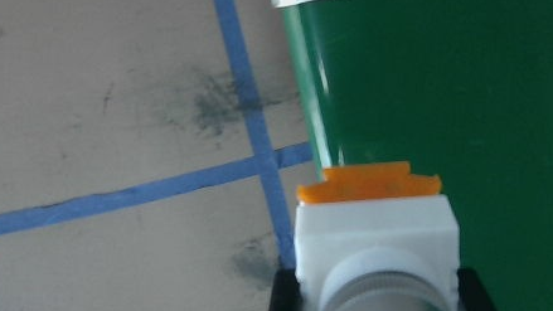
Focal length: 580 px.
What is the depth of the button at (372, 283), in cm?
13.1
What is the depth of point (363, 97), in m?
0.227
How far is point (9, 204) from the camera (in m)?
0.303
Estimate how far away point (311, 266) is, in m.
0.129
